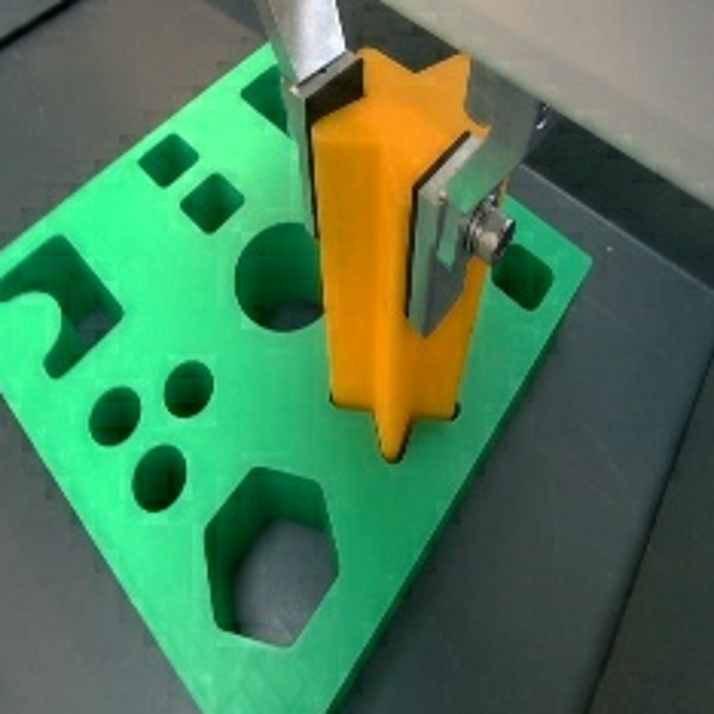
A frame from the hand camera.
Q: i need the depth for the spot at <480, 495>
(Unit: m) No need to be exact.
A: 0.24m.
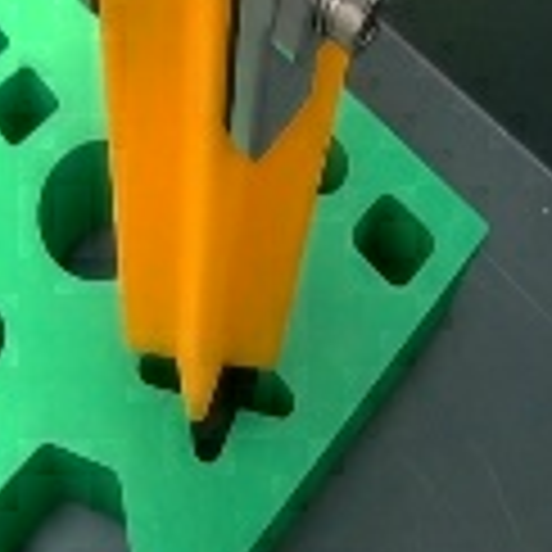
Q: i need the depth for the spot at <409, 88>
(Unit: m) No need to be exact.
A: 0.39m.
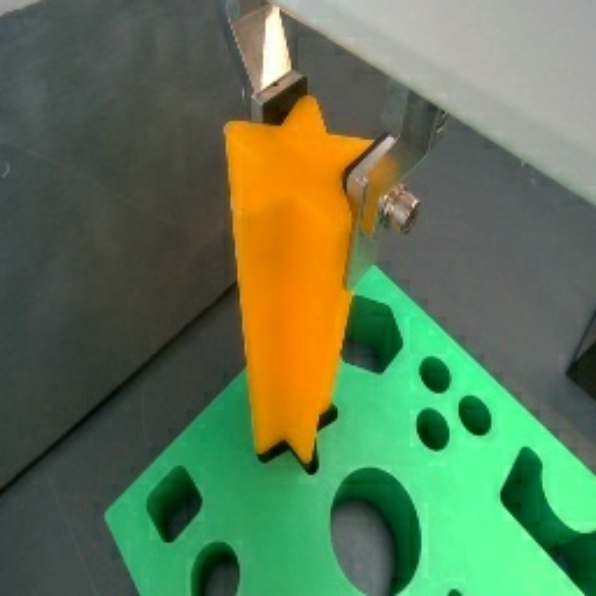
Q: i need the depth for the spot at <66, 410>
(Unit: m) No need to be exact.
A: 0.27m.
